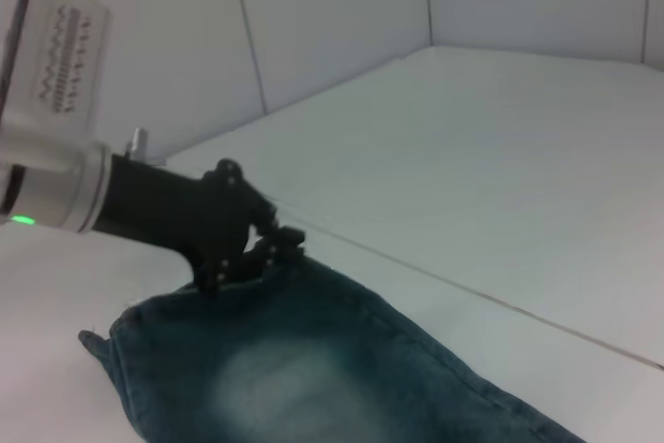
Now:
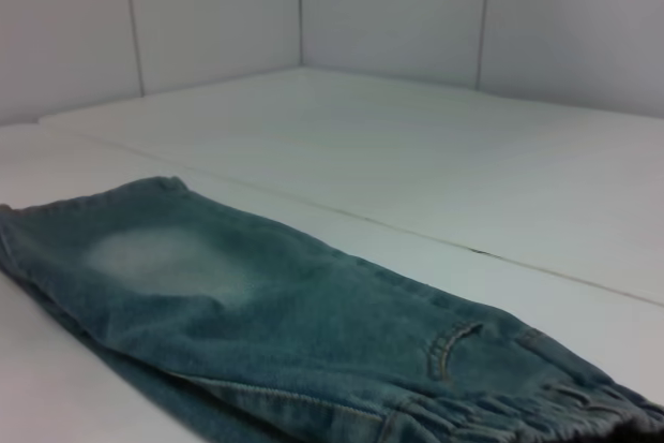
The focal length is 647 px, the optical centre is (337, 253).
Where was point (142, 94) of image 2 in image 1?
[265, 113]
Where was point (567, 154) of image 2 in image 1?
out of view
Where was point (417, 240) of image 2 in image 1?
[585, 353]
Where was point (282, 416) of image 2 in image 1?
out of view
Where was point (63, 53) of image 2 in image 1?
[183, 85]
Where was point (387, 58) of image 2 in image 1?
[530, 29]
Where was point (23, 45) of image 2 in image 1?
[143, 85]
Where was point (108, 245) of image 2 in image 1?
[235, 370]
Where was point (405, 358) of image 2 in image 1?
out of view
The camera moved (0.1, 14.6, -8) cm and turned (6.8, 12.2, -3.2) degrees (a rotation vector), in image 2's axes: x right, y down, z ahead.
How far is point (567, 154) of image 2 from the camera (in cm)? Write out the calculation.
Match in image 1: out of view, so can't triangulate
Estimated depth ~ 80.6 cm
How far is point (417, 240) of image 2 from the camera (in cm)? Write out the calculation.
Match in image 1: (585, 353)
Lens distortion: small
With the camera's turn undone = (585, 353) rotated by (-6.8, -12.2, 3.2) degrees = (433, 435)
Shift in y = 435 - 240 = 195 px
Pixels from centre = 435 - 253 = 182 px
Depth = (focal length * move down - pixels from centre * move ahead) / shift = (647 * 14.6 - 182 * (-8)) / 195 = (9446.2 - (-1456)) / 195 = 10902.2 / 195 = 55.9 cm
